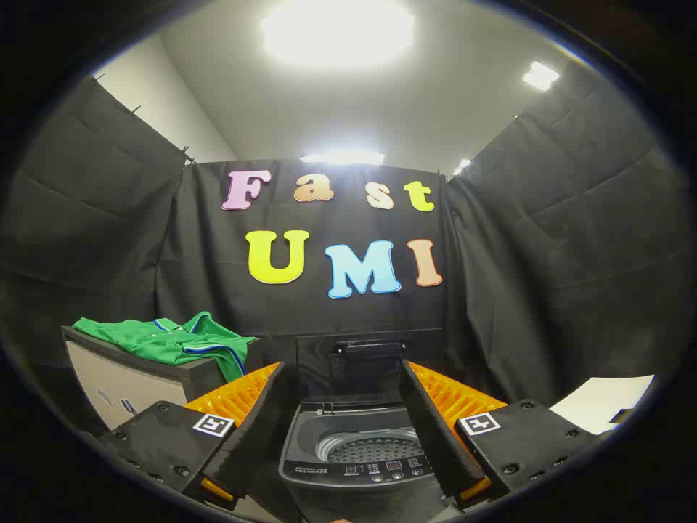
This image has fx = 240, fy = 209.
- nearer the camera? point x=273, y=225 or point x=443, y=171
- Between point x=273, y=225 and point x=443, y=171, the one more in the foreground is point x=273, y=225.
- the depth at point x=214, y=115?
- Relative to the camera, point x=214, y=115 sits at a depth of 4.2 ft.
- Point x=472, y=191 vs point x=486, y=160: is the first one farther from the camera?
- Yes.
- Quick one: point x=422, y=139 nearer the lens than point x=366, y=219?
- No.
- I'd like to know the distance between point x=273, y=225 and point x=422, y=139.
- The vector from point x=273, y=225 to point x=422, y=139 has a length of 4.6 ft.
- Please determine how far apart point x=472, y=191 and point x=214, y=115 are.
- Straight-line distance, point x=472, y=191 to point x=214, y=115: 6.5 ft.
